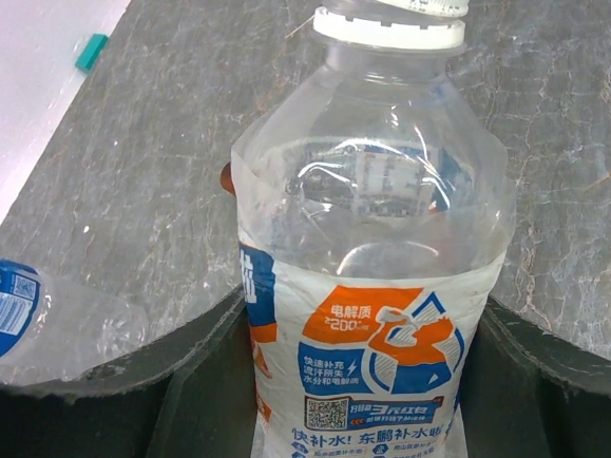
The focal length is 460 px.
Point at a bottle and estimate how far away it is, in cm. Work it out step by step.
Position in the image: (4, 316)
Opposite edges: (10, 367), (34, 269)
Size in pixels = √((34 − 10)² + (367 − 269)²) = 101 px
Actual size ≈ 6.4 cm
Distance from the camera = focal length × actual size / size in pixels = 460 × 6.4 / 101 = 29.1 cm
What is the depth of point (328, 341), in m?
0.095
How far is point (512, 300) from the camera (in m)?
0.271
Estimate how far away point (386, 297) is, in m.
0.089
